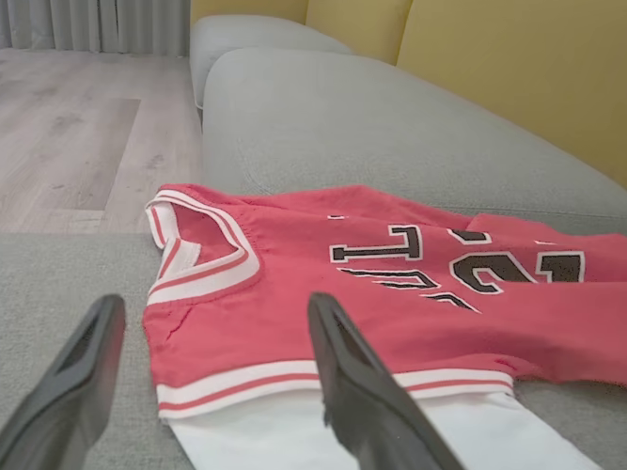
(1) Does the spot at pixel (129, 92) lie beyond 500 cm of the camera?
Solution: no
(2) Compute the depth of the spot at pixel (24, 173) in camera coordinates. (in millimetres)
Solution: approx. 1223 mm
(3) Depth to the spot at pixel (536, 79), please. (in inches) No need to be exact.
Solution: approx. 39 in
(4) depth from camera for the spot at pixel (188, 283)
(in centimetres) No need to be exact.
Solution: approx. 25 cm
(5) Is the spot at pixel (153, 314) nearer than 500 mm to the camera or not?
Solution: yes
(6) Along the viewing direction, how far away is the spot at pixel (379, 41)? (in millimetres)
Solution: approx. 1667 mm
